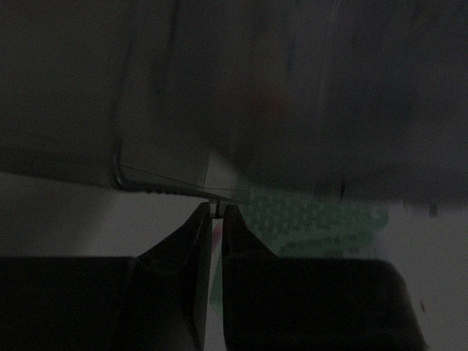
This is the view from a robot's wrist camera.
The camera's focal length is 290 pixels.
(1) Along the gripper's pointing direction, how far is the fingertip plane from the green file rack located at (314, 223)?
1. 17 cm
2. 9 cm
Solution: 1
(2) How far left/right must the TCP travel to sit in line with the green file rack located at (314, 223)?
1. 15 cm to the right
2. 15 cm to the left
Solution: 1
